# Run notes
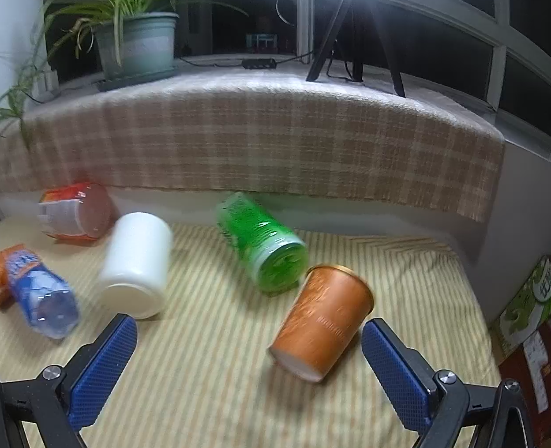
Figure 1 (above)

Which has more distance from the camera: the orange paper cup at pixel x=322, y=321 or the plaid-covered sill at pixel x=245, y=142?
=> The plaid-covered sill
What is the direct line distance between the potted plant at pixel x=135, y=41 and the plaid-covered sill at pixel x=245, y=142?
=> 25.6 centimetres
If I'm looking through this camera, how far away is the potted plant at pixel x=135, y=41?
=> 30.3 centimetres
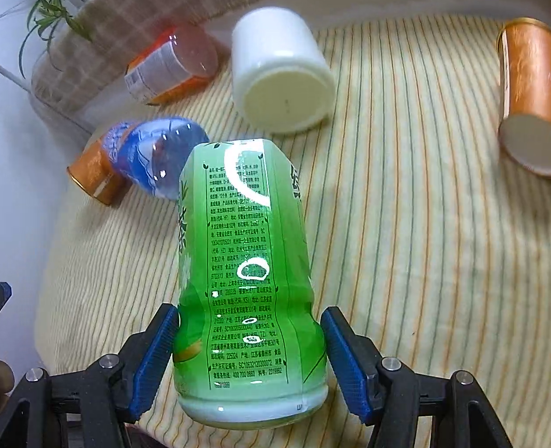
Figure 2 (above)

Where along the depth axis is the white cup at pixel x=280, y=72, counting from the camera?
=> 14.5 centimetres
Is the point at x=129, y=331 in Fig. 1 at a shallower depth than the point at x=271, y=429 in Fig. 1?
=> Yes
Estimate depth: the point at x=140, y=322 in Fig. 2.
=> 19.4 centimetres
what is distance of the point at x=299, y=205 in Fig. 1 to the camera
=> 35.4 centimetres
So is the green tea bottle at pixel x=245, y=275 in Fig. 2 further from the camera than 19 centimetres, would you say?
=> No
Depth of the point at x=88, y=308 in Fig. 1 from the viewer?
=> 24.4 centimetres
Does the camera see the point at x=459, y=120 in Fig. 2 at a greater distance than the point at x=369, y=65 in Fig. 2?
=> No
